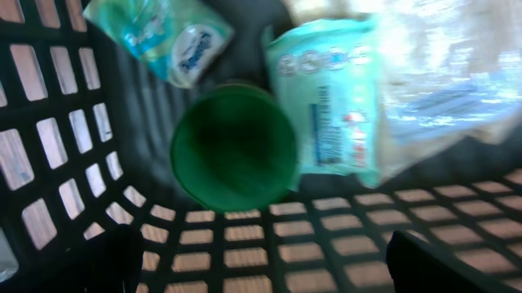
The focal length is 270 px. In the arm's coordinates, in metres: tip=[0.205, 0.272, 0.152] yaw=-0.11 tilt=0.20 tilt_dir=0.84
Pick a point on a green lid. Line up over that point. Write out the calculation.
Green lid: pixel (234, 146)
Where the gripper would land: (250, 187)
Gap right in the picture ≈ -0.008 m
Gap up in the picture ≈ 0.020 m
Picture right, in the arm's axes = (cos(yaw), sin(yaw)) = (cos(-0.11), sin(-0.11)) = (0.994, -0.110)
Picture up, in the arm's axes = (-sin(yaw), cos(yaw)) = (0.110, 0.994)
Move = gap right × picture right + gap up × picture up = -0.008 × (0.994, -0.110) + 0.020 × (0.110, 0.994) = (-0.006, 0.021) m
Target = tip + move = (0.205, 0.272) + (-0.006, 0.021) = (0.199, 0.293) m
Length of the move = √((-0.006)² + 0.021²) = 0.022 m
Lined up before moving (within 0.02 m)? 0.022 ≥ 0.02, so no
